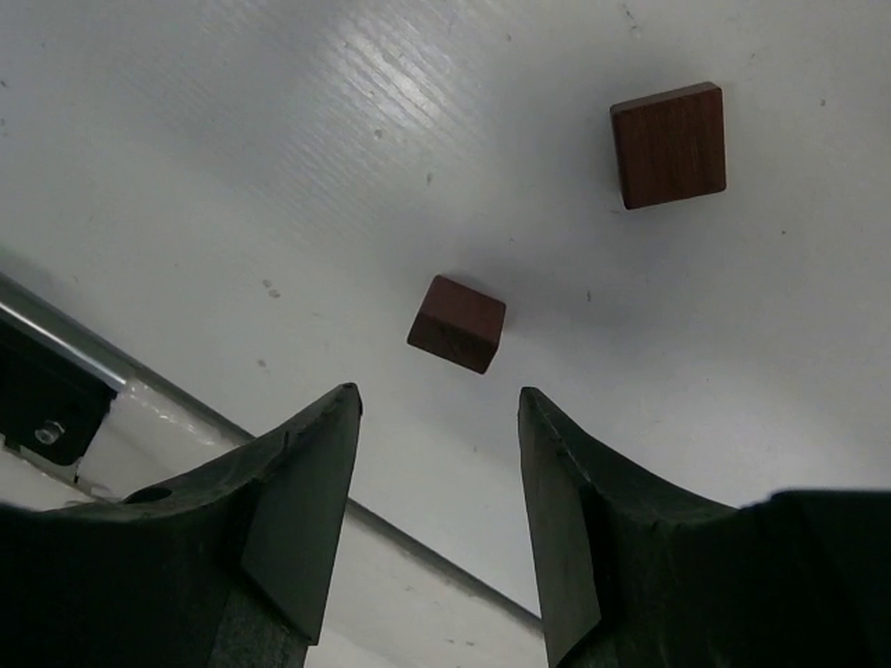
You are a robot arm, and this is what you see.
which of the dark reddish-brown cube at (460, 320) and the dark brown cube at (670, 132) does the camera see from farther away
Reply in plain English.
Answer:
Comparing the dark brown cube at (670, 132) and the dark reddish-brown cube at (460, 320), the more distant object is the dark reddish-brown cube.
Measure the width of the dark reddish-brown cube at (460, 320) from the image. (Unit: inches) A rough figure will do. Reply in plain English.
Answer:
The breadth of the dark reddish-brown cube at (460, 320) is about 1 in.
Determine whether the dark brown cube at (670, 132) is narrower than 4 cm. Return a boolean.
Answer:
true
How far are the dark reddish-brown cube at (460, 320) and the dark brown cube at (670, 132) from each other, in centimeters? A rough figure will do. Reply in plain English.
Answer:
The 3D distance between the dark reddish-brown cube at (460, 320) and the dark brown cube at (670, 132) comes to 9 cm.
